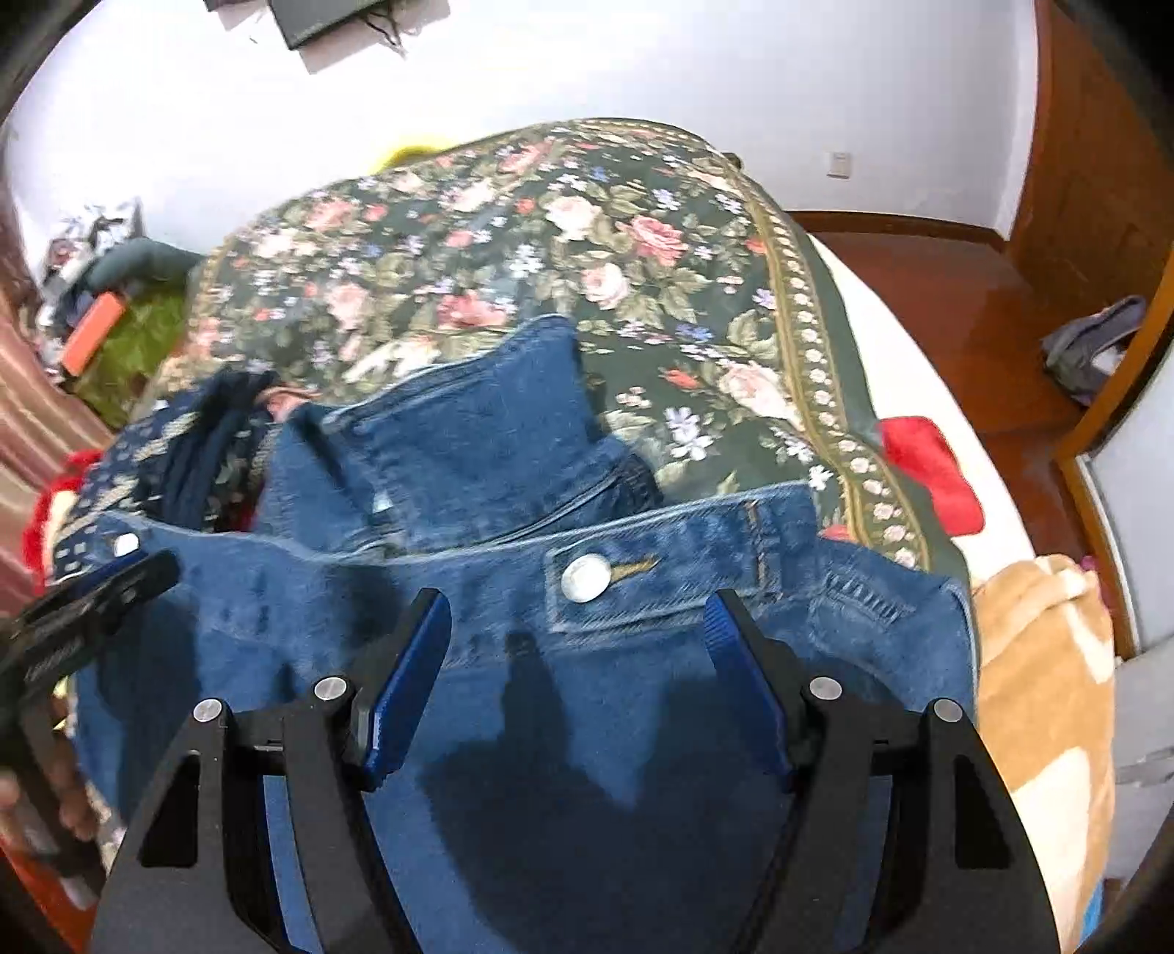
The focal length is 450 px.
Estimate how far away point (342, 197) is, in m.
0.448
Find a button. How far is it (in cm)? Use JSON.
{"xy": [588, 574], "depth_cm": 15.2}
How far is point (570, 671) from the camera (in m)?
0.147
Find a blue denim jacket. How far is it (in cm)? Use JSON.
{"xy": [621, 733], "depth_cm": 13.2}
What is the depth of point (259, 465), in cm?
27.8
